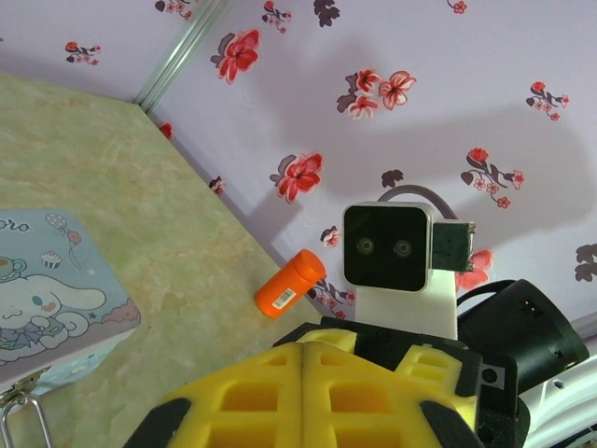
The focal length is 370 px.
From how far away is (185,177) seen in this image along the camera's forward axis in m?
0.691

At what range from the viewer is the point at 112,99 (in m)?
0.705

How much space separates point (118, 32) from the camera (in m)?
0.641

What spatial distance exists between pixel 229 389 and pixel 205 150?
2.553 ft

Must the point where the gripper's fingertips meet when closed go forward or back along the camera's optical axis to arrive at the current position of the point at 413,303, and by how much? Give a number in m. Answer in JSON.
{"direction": "forward", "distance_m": 0.080}

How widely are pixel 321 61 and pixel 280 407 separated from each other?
72.4 cm

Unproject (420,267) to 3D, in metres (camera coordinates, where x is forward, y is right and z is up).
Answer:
(0.165, 0.055, -0.020)

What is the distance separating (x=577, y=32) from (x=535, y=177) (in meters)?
0.231

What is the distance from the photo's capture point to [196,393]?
6.6 cm

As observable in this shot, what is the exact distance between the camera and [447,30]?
0.628 m

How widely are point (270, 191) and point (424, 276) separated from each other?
61.9 centimetres

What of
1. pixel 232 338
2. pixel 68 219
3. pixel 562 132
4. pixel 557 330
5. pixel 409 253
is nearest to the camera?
pixel 409 253

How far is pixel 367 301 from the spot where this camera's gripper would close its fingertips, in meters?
0.098

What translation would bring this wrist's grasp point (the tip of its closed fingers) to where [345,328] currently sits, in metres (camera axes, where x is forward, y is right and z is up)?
(0.084, 0.022, -0.021)

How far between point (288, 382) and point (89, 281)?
27.4 centimetres

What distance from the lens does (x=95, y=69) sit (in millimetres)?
662

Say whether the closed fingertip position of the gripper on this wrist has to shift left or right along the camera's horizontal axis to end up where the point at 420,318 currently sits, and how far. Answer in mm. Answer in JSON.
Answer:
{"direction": "right", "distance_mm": 57}

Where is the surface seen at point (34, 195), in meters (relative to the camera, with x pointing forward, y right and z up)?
(0.407, -0.297, 0.032)

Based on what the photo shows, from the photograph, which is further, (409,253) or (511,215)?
(511,215)

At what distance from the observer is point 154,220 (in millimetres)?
531

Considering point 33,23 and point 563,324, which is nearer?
point 563,324

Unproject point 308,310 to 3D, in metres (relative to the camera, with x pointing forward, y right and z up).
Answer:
(0.670, 0.018, -0.158)

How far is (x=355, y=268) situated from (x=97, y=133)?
22.13 inches

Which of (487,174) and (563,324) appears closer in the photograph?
(563,324)

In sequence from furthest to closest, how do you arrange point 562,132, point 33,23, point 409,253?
point 562,132 > point 33,23 > point 409,253

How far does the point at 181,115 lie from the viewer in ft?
2.642

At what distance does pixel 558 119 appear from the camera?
59.6 centimetres
